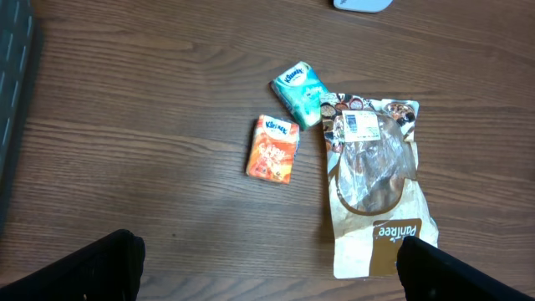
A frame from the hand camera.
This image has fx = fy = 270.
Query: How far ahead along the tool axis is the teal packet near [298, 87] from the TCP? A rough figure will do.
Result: About 27 cm
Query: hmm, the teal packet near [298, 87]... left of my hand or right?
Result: Right
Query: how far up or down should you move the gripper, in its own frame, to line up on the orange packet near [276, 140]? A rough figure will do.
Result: Down by 6 cm
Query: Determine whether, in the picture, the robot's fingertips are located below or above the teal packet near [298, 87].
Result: Below
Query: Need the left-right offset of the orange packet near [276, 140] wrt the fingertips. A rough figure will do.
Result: Right by 1 cm
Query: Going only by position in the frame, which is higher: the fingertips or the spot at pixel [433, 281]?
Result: The fingertips
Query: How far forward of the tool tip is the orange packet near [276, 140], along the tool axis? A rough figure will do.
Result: About 22 cm
